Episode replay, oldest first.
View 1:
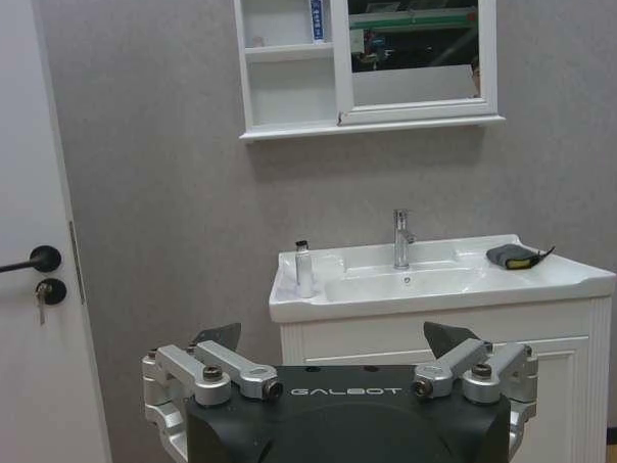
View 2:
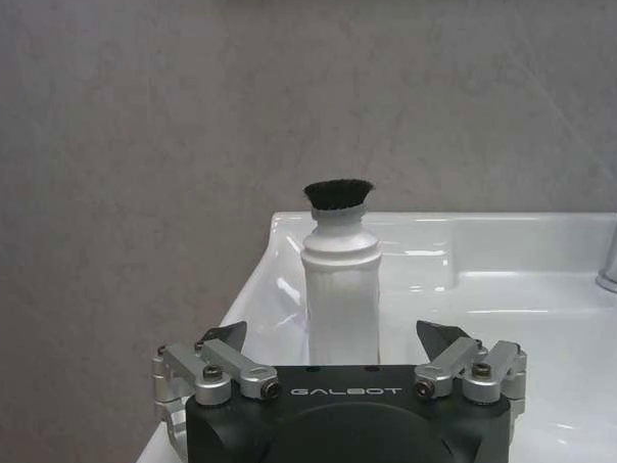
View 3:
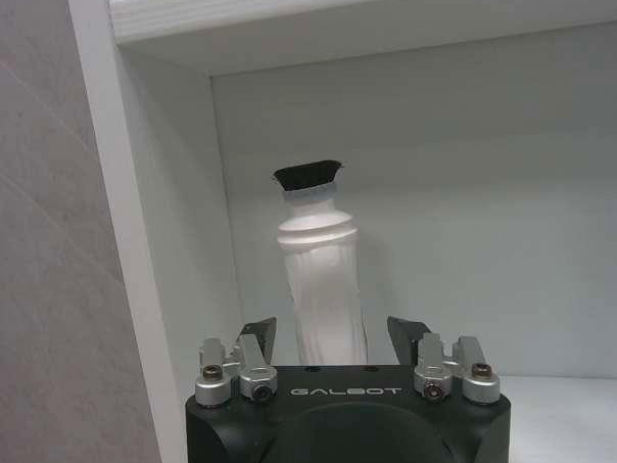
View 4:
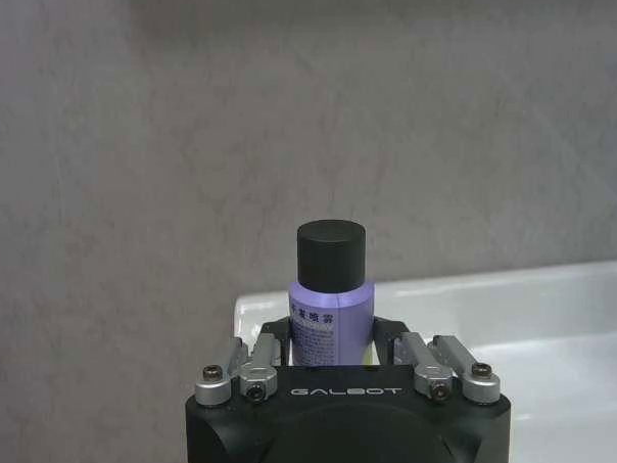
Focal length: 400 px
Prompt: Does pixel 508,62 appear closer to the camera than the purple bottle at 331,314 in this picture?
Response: No

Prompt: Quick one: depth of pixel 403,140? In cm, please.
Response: Estimated at 36.8 centimeters.

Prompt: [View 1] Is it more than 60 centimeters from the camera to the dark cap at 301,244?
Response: Yes

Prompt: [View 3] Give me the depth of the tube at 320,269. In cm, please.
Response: I'd say 17.9 centimeters.

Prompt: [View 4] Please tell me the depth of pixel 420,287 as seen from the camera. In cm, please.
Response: Approximately 39.3 centimeters.

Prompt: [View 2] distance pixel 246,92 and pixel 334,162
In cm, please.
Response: Roughly 13.2 centimeters.

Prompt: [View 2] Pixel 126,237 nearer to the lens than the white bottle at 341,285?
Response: No

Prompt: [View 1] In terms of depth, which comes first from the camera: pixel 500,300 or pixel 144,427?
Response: I'd say pixel 500,300.

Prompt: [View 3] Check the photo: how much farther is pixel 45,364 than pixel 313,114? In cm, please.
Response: Looks like 10.3 centimeters.

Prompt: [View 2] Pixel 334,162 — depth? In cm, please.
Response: Approximately 48.7 centimeters.

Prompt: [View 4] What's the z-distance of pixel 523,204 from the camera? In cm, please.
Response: 38.6 centimeters from the camera.

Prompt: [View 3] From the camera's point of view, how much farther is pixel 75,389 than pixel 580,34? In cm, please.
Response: 13.7 centimeters more distance.

